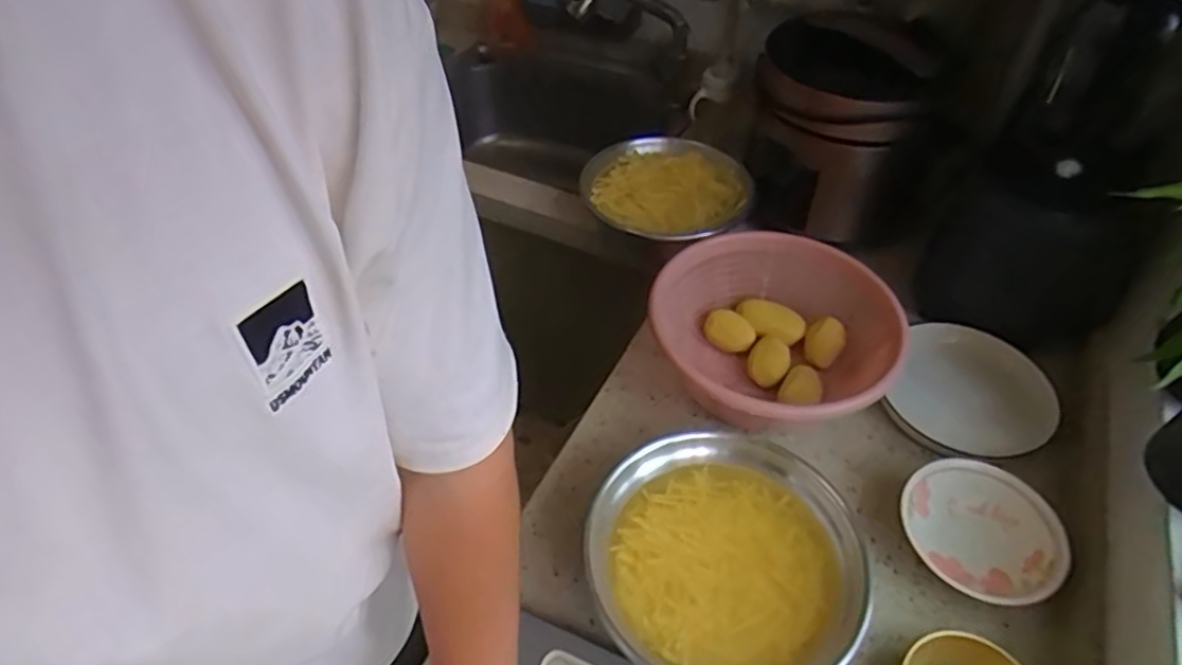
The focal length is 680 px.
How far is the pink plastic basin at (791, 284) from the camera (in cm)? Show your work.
Endpoints: (651, 331), (909, 331)
Physical span ≈ 31.4 cm
Span in pixels = 909 - 651 = 258 px
Distance = focal length · physical span / span in pixels = 680 · 31.4 / 258 = 82.8 cm
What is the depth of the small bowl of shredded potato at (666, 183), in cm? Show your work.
Endpoints: (578, 186), (753, 186)
Physical span ≈ 26.1 cm
Span in pixels = 753 - 578 = 175 px
Distance = focal length · physical span / span in pixels = 680 · 26.1 / 175 = 101.4 cm
